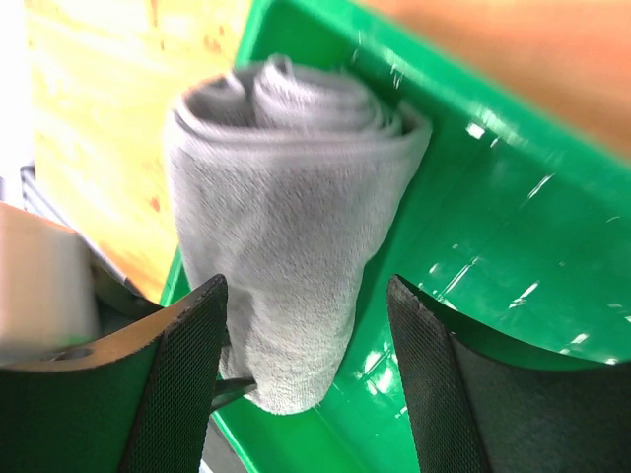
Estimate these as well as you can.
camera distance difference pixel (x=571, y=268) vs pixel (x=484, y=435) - 86 mm
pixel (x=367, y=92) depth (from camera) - 159 mm
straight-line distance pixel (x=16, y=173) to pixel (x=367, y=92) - 695 mm
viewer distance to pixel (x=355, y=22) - 131 mm
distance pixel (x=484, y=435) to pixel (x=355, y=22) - 128 mm
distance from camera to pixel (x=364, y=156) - 141 mm
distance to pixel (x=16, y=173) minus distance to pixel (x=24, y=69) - 82 mm
